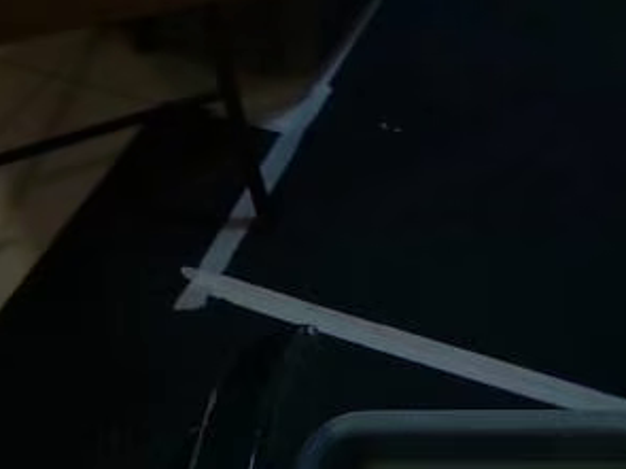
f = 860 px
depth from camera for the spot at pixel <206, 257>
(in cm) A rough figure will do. 108 cm.
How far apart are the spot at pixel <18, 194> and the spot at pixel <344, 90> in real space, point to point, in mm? 470 mm.
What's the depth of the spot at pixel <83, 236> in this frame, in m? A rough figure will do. 1.10 m.
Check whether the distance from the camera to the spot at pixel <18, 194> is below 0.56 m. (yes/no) No.
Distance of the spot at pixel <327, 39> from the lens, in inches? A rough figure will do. 51 in.
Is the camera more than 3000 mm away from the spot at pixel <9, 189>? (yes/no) No.
